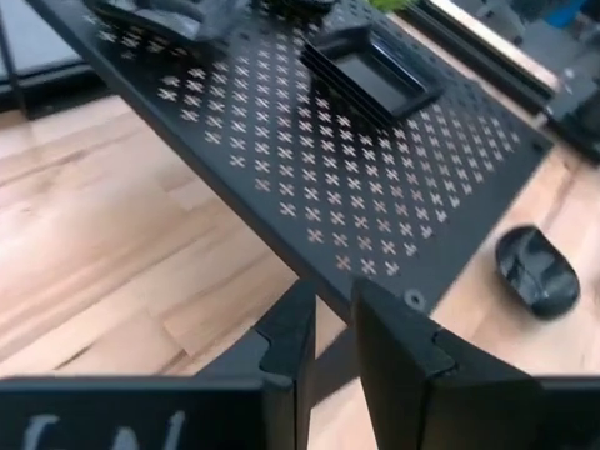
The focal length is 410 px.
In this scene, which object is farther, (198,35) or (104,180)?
(104,180)

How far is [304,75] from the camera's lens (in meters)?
0.23

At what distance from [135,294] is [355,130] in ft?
0.58

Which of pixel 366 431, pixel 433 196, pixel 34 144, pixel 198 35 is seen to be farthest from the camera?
pixel 34 144

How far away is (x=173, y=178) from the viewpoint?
33.2cm

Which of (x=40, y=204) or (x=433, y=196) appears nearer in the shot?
(x=433, y=196)

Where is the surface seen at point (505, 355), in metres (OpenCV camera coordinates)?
(0.170, 0.108, 0.332)

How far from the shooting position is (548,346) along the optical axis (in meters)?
0.35

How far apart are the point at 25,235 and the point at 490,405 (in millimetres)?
304

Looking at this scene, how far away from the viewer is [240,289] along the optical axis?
0.962 ft

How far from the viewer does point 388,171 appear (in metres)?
0.21

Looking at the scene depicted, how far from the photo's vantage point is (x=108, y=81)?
0.19 m

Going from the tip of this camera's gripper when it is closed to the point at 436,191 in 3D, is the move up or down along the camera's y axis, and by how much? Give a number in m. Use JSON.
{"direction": "up", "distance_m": 0.037}

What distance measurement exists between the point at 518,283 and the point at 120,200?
0.34m

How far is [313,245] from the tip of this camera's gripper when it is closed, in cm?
5.6

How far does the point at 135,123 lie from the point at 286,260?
0.26 m

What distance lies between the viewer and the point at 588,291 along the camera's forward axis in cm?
41.0

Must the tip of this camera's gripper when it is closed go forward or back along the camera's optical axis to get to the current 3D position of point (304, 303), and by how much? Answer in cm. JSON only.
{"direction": "back", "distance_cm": 2.2}

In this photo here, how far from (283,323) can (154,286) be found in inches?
8.70

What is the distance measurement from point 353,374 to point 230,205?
0.10 m

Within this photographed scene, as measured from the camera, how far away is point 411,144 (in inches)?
8.93

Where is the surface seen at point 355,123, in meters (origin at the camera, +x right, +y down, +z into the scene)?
(0.030, -0.056, 0.222)

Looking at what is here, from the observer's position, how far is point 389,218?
0.19 metres

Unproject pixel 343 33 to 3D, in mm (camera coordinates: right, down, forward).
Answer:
(24, -106, 224)

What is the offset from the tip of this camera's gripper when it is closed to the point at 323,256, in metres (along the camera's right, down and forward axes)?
(0.000, -0.007, 0.053)

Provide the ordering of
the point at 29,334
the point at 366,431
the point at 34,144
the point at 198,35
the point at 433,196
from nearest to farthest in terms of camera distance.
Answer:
1. the point at 198,35
2. the point at 433,196
3. the point at 29,334
4. the point at 366,431
5. the point at 34,144

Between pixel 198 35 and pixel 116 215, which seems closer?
pixel 198 35
